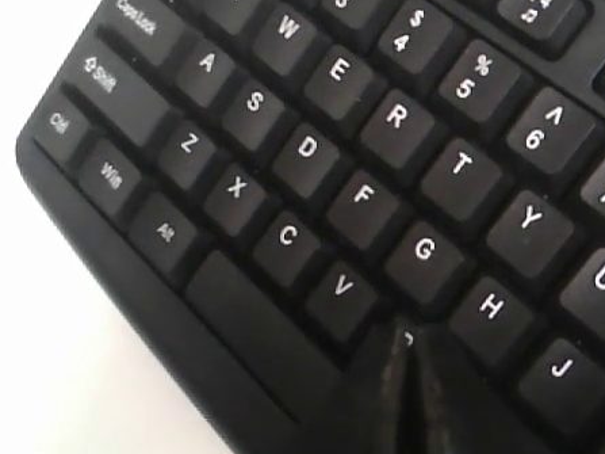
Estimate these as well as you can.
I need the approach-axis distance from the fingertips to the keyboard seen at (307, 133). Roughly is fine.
6 centimeters
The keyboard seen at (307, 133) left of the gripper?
yes
